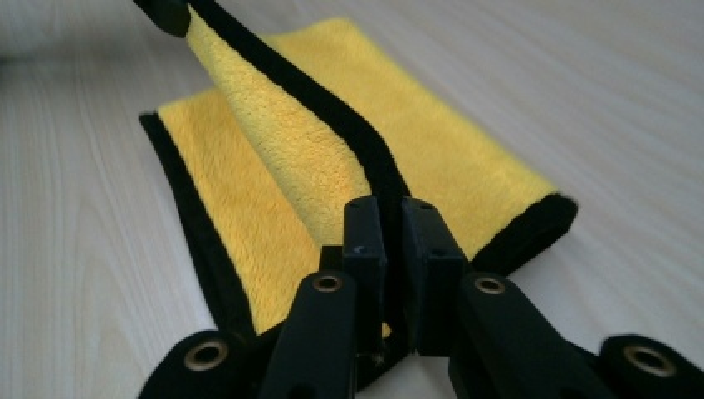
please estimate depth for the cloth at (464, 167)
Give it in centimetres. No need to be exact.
About 19 cm.

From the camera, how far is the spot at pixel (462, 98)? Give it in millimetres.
About 222 mm.

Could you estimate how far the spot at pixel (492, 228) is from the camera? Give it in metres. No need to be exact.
About 0.16 m.

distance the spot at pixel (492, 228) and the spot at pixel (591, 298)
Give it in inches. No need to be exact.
About 2 in.

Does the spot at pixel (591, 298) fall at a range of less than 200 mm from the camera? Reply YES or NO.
YES.

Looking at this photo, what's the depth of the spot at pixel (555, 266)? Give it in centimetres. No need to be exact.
About 16 cm.

